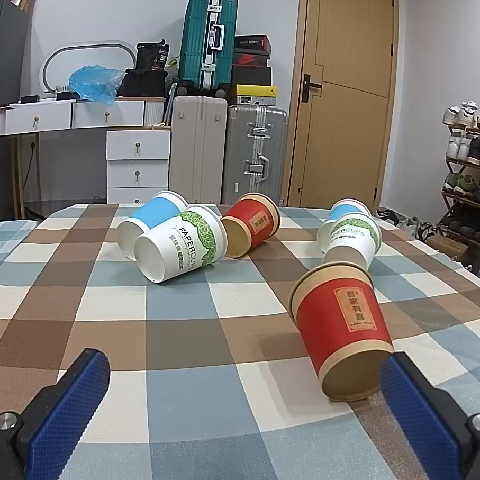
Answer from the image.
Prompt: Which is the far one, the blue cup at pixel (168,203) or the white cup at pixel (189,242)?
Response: The blue cup

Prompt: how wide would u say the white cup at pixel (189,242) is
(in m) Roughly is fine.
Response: 0.06m

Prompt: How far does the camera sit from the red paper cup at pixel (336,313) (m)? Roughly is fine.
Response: 0.21m

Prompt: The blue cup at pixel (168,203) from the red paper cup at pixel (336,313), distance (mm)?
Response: 270mm

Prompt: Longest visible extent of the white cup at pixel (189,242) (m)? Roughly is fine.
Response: 0.10m

